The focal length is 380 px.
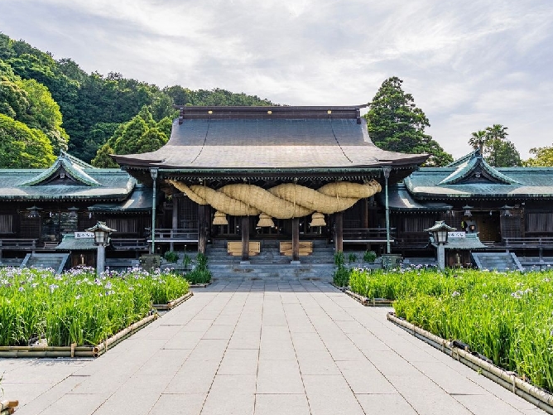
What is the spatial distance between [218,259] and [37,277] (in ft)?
33.5

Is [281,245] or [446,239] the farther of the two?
[281,245]

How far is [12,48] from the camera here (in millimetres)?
60179

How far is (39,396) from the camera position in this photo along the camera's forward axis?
414 centimetres

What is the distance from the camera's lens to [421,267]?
1535cm

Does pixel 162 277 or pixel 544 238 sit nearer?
pixel 162 277

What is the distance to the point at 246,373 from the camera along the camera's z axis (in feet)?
16.1

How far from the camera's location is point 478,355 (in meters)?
5.25

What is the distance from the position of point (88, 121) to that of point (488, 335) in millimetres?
63839

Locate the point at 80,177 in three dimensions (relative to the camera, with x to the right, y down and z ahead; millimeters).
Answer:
(-11874, -1806, 22747)

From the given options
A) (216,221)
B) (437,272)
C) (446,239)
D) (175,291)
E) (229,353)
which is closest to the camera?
(229,353)

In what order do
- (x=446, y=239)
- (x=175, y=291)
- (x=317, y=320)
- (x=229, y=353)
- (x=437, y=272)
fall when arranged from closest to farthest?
(x=229, y=353) → (x=317, y=320) → (x=175, y=291) → (x=437, y=272) → (x=446, y=239)

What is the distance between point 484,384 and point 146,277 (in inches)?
335

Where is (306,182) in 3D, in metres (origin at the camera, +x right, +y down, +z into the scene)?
(1.59, -1.31, 20.12)

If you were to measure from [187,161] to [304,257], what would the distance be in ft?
26.4

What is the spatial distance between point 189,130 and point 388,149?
25319 mm

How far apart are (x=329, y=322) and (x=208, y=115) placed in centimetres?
2123

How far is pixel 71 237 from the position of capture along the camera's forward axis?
760 inches

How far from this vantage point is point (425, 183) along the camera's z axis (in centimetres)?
2386

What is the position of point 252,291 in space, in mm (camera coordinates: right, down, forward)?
(-844, 2972, 13453)

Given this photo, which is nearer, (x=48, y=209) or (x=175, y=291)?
(x=175, y=291)

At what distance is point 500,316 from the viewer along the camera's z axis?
210 inches

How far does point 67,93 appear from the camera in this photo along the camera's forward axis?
191 feet
